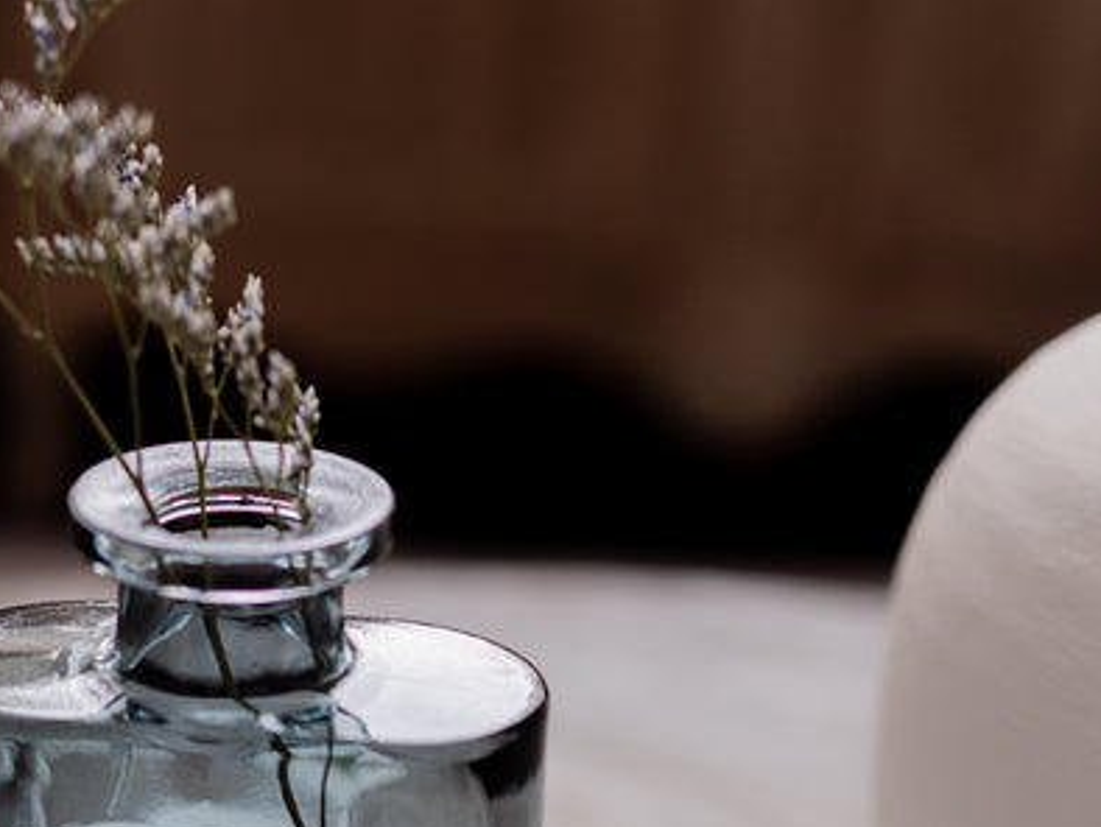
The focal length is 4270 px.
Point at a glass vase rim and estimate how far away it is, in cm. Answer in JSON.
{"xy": [238, 526], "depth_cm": 48.8}
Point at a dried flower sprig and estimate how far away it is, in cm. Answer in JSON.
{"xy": [34, 118], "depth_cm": 44.1}
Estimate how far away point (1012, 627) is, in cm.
54.5
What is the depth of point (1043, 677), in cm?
53.9
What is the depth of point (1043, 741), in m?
0.539
